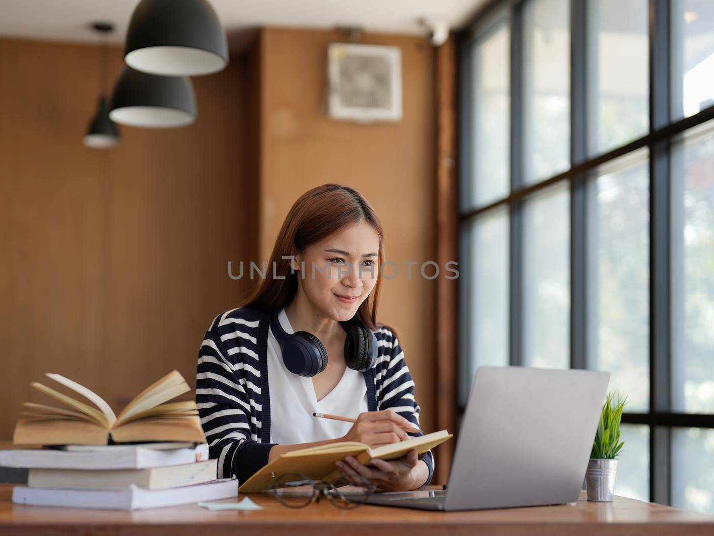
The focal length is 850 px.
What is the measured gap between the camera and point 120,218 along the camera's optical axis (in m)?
5.01

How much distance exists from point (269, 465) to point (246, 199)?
3.98m

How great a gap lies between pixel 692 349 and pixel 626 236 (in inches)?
21.9

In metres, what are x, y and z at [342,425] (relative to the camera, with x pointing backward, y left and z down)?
(-1.89, 0.03, 0.35)

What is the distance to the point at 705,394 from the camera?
2.69 m

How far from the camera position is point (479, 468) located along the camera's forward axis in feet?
4.00

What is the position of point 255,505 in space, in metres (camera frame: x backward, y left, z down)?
(-1.23, 0.15, 0.34)

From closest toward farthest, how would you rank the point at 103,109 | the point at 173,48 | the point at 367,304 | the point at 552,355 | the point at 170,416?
the point at 170,416 → the point at 367,304 → the point at 173,48 → the point at 552,355 → the point at 103,109

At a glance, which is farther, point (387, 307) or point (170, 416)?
point (387, 307)

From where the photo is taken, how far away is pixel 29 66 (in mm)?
4966

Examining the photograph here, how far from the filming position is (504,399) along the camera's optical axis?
1217 millimetres

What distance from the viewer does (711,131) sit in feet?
8.83

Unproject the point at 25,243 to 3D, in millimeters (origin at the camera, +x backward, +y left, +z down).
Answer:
(-4904, 1913, -142)

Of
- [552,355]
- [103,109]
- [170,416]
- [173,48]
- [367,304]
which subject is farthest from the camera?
[103,109]

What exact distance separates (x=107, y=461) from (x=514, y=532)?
1.81 feet

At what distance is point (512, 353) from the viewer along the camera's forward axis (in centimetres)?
412

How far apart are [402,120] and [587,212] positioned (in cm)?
157

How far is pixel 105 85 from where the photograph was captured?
501 centimetres

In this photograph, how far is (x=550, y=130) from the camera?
384 cm

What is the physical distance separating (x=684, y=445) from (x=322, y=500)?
1904 millimetres

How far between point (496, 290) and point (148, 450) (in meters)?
3.37

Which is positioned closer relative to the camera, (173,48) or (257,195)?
(173,48)

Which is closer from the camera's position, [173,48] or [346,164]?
[173,48]
